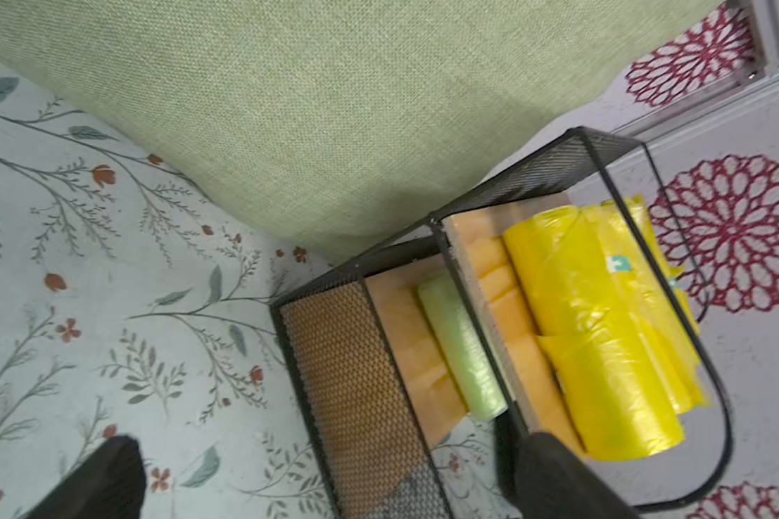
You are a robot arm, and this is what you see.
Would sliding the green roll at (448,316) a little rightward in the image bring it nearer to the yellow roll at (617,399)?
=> yes
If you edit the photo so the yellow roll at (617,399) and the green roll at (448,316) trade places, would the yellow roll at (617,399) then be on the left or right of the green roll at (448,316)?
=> left
